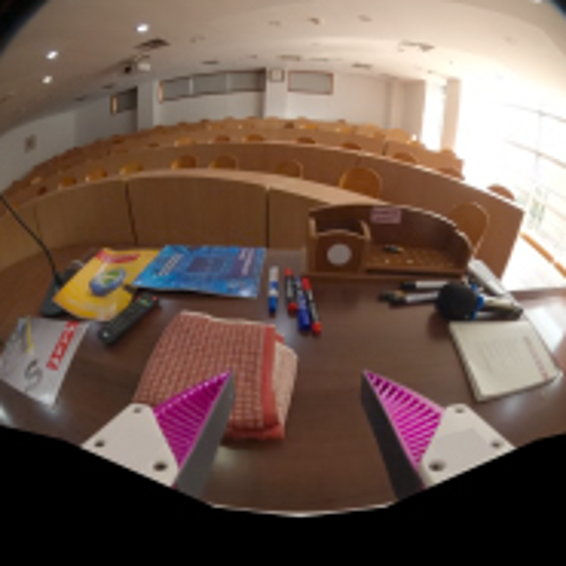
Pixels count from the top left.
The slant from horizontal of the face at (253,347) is 5 deg.
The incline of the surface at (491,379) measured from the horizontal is 3 deg.
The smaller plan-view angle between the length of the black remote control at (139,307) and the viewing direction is 24 deg.
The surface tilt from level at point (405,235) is 84 deg.
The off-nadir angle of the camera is 54 deg.
